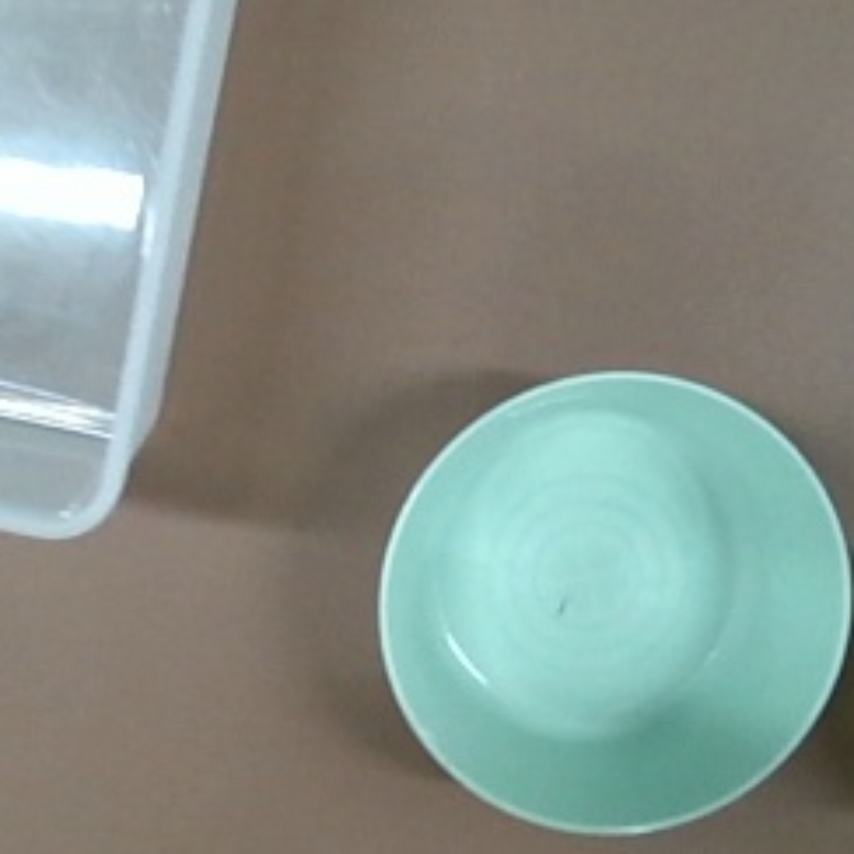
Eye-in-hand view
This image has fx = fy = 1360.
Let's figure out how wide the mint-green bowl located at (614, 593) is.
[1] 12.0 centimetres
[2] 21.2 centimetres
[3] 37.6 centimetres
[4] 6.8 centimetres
1
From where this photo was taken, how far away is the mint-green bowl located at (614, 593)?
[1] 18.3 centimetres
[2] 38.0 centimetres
2
